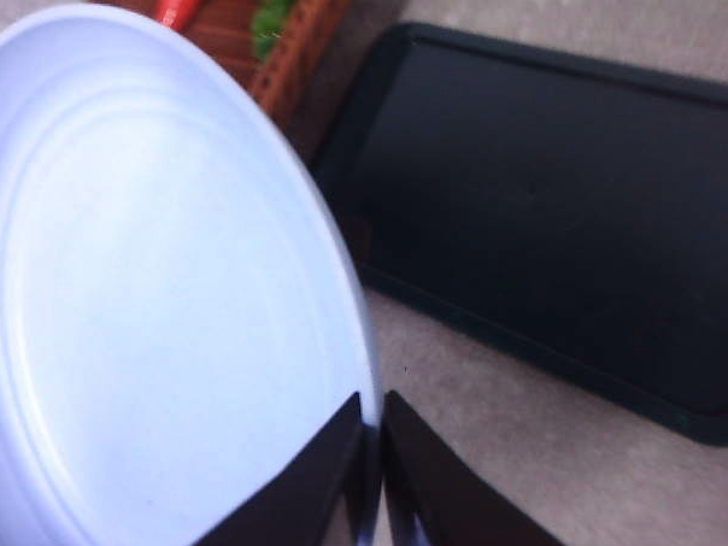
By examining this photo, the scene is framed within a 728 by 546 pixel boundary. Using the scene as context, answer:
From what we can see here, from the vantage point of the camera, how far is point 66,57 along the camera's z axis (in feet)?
0.522

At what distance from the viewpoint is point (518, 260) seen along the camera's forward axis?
27.9 cm

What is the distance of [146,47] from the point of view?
139mm

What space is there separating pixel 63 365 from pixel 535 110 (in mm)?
259

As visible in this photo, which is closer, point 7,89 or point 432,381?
point 7,89

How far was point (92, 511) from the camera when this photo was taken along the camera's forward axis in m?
0.202

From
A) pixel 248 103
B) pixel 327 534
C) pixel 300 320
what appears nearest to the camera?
pixel 327 534

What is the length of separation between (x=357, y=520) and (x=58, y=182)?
159 millimetres

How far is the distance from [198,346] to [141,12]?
344 millimetres

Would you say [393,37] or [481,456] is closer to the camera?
[481,456]

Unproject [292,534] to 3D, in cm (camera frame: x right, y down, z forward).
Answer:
(-0.9, 3.3, 6.9)

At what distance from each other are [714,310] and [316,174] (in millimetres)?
227

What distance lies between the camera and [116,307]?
18.9 centimetres

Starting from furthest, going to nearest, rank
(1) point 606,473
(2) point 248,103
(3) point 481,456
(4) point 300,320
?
(3) point 481,456
(1) point 606,473
(4) point 300,320
(2) point 248,103

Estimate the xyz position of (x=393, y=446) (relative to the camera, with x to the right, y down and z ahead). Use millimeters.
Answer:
(5, 31, 96)

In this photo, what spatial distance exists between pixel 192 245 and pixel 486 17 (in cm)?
25.7

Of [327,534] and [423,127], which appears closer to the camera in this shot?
[327,534]

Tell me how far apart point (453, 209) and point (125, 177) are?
178 millimetres

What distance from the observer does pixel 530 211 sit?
11.19 inches

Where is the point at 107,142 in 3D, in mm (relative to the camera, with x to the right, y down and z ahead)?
(-81, -41, 176)

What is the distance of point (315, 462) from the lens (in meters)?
0.088

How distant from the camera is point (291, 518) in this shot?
72 mm

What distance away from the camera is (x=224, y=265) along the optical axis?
0.161 metres
